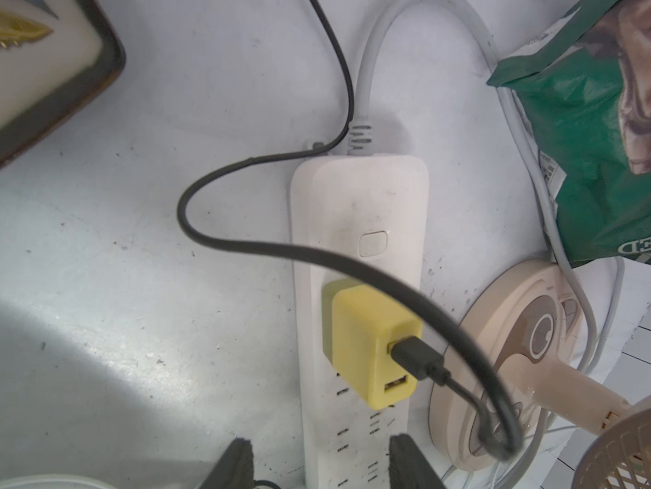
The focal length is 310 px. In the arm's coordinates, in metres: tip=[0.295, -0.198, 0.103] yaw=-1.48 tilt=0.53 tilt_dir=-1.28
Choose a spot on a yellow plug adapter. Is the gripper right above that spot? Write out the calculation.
Yellow plug adapter: at (366, 321)
Spot straight below the gripper: (223, 324)
Gap right in the image ≈ 0.041 m
Gap up in the image ≈ 0.020 m
Image right, in the arm's axes = (cos(yaw), sin(yaw)) = (cos(-1.48), sin(-1.48)) = (0.091, -0.996)
Image up, in the arm's axes = (-sin(yaw), cos(yaw)) = (0.996, 0.091)
Move = gap right * image right + gap up * image up = 0.041 * (0.091, -0.996) + 0.020 * (0.996, 0.091) = (0.024, -0.039) m
Goal = tip + move = (0.295, -0.198) + (0.024, -0.039) = (0.319, -0.237) m
Length of the move = sqrt(0.024^2 + (-0.039)^2) = 0.046 m
Lined up (within 0.02 m)? 0.046 >= 0.02, so no
